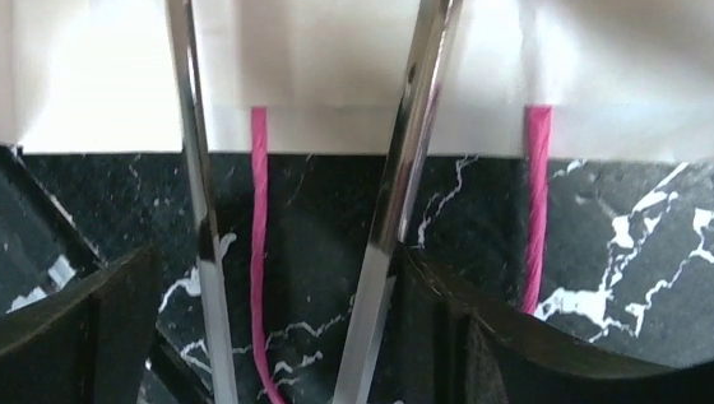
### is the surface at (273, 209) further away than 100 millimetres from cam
yep

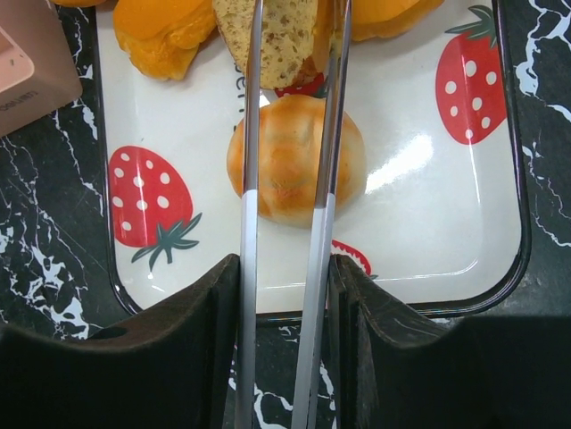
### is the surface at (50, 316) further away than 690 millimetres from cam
nope

